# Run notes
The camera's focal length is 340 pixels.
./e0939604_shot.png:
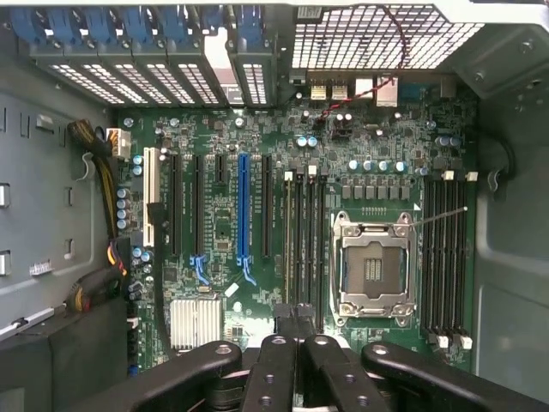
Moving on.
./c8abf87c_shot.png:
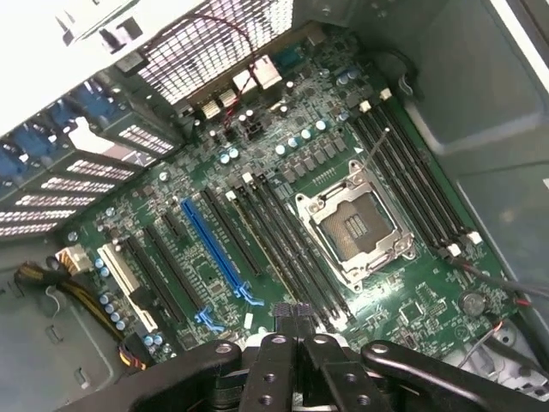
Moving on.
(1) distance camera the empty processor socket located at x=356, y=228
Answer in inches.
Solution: It's roughly 11.7 inches from the lens.
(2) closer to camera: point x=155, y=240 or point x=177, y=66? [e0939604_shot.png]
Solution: Going with point x=177, y=66.
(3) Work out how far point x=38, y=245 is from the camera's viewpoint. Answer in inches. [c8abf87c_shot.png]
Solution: It's about 11.2 inches away.
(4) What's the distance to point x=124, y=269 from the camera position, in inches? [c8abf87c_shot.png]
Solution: The camera is 11.6 inches from point x=124, y=269.
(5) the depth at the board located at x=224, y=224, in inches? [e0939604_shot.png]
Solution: Roughly 11.9 inches.
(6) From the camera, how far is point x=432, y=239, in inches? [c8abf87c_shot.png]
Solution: 11.6 inches, roughly.
